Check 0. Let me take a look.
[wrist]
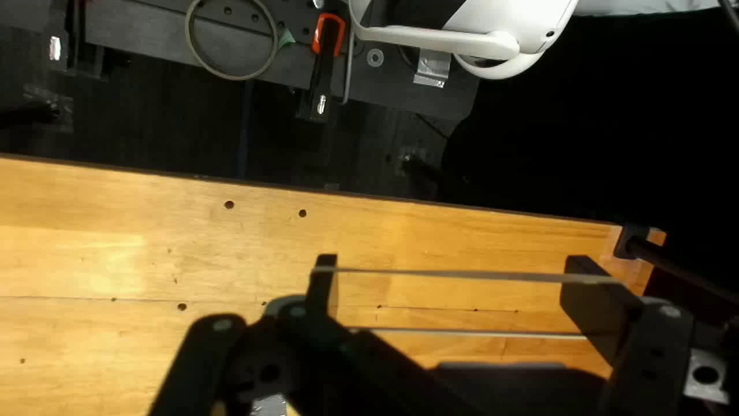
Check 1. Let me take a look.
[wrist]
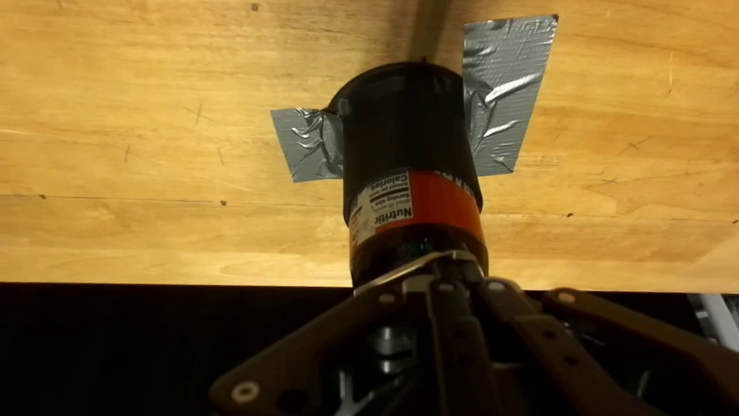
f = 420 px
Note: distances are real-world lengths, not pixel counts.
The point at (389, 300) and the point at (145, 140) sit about 22.9cm from each other.
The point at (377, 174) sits 21.5cm from the camera.
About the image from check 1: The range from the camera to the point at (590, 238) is 39.5cm.
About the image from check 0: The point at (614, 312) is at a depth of 12.7cm.
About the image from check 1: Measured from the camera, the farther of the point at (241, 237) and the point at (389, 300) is the point at (241, 237).
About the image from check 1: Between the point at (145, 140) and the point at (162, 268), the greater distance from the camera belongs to the point at (162, 268).
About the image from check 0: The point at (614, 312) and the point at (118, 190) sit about 44.1cm from each other.
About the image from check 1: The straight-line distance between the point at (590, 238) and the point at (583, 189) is 8.1cm.
